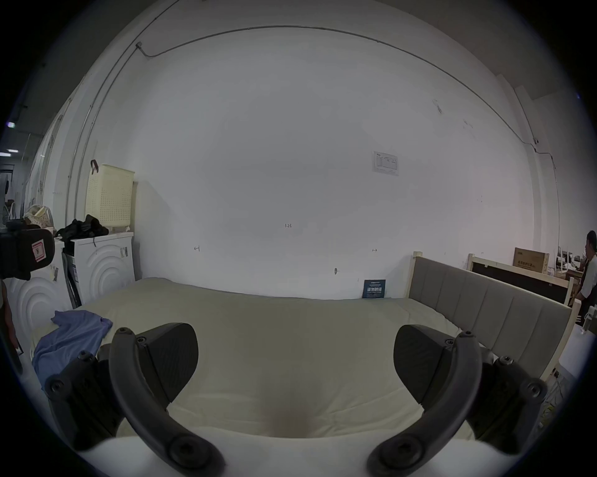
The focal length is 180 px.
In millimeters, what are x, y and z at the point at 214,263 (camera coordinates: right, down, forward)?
(-582, 167, 1122)

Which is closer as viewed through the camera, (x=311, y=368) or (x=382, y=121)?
(x=311, y=368)

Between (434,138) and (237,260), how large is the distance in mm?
1886

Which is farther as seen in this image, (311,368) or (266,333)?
(266,333)

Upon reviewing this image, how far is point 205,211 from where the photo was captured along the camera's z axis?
43.17 inches

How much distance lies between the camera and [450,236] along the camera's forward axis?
114.6 centimetres

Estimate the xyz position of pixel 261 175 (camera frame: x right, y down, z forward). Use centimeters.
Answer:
(-24.4, -41.3, 108.7)

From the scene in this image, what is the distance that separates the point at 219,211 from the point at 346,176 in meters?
0.883

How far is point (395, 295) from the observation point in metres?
1.174

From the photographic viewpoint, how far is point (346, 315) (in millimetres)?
884

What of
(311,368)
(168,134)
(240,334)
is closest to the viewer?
(311,368)

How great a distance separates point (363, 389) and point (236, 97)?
1808 millimetres

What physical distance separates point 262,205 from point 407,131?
1276mm

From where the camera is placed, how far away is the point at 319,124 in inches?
41.72

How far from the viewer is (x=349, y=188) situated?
43.52 inches

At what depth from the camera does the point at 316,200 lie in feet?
3.636

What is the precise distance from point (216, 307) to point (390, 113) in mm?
1809

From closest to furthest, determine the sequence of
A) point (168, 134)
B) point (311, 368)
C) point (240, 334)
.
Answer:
point (311, 368)
point (240, 334)
point (168, 134)

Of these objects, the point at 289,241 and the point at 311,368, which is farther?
the point at 289,241

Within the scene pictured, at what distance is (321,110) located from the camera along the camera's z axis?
104.8 cm

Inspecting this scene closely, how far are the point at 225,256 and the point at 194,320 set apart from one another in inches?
20.59

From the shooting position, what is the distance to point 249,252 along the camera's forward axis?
44.19 inches

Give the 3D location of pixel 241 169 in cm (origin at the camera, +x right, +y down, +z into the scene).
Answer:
(-38.3, -46.4, 108.1)
